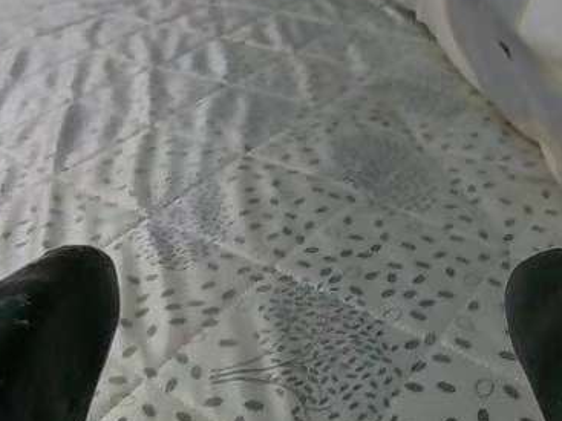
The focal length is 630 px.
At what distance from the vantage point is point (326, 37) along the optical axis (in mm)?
648

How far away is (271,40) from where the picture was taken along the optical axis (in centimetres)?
65.2

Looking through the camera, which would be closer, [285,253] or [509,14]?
[285,253]

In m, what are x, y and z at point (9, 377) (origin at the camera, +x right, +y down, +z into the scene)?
(-0.028, 0.018, 0.064)

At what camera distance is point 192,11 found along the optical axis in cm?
74.2

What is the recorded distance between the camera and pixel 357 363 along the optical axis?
11.57 inches

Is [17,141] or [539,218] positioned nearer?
[539,218]

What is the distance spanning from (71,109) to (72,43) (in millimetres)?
172

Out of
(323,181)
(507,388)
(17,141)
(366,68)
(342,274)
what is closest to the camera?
(507,388)

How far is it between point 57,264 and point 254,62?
21.17 inches

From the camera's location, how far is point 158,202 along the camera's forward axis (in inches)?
16.35

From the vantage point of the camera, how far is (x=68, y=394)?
8.0cm

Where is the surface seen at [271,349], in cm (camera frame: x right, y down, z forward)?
(-0.5, 6.9, 30.4)

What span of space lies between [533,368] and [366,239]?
280mm

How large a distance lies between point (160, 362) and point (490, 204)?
0.231 metres

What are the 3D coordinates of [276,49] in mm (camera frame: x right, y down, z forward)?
(-5, -159, 628)

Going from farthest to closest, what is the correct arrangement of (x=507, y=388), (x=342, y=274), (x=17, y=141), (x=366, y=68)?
(x=366, y=68) > (x=17, y=141) > (x=342, y=274) > (x=507, y=388)

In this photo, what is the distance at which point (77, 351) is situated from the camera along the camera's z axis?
84mm

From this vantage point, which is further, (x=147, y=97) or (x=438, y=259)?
(x=147, y=97)

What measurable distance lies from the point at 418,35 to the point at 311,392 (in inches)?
18.02

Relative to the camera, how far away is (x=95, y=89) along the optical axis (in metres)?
0.576

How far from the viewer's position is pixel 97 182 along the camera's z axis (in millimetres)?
442

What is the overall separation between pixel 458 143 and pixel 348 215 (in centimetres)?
12.6
